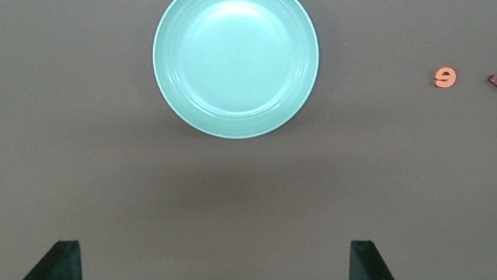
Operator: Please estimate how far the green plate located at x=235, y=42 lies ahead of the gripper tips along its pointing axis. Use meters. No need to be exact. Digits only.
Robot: 0.40
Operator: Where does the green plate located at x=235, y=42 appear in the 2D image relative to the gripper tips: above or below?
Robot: above
